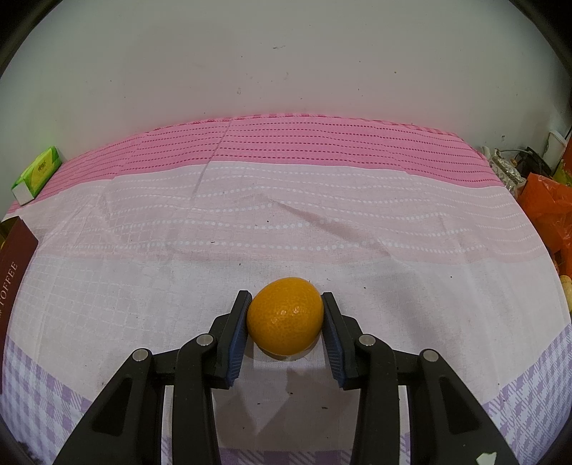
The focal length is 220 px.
The surface at (368,186) — depth? In centimetres, please.
=> About 20.1 cm from the camera.
The surface at (249,284) — depth? In centimetres, please.
=> About 13.3 cm from the camera.
The surface at (148,161) — depth? In centimetres, please.
=> About 24.1 cm from the camera.
The surface at (188,248) — depth? In centimetres, please.
=> About 14.9 cm from the camera.
The surface at (452,288) — depth? In centimetres, please.
=> About 12.8 cm from the camera.
